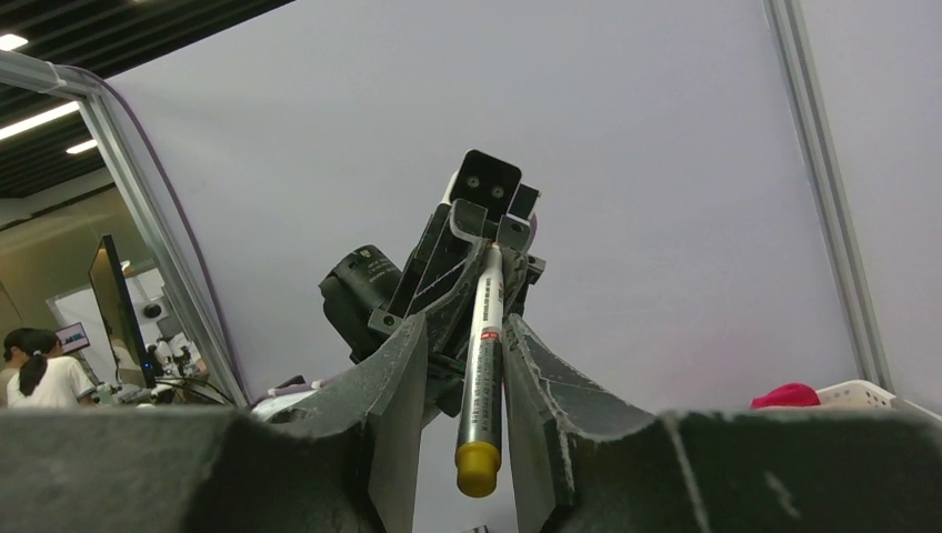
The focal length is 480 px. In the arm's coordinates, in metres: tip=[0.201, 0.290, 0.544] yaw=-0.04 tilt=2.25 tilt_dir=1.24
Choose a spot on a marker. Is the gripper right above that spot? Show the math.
Marker: pixel (479, 430)
Going straight down, the gripper lands at: (468, 334)
Error right in the picture ≈ 0.000 m
Error up in the picture ≈ -0.045 m
Picture right, in the arm's axes = (cos(yaw), sin(yaw)) = (cos(-0.04), sin(-0.04)) = (0.999, -0.040)
Picture up, in the arm's axes = (-sin(yaw), cos(yaw)) = (0.040, 0.999)
Move = error right · picture right + error up · picture up = 0.000 · (0.999, -0.040) + (-0.045) · (0.040, 0.999) = (-0.002, -0.045) m
Target = tip + move = (0.201, 0.290) + (-0.002, -0.045) = (0.199, 0.245) m
Length of the move = √((-0.002)² + (-0.045)²) = 0.045 m
Lined up (within 0.02 m)? 0.045 ≥ 0.02, so no
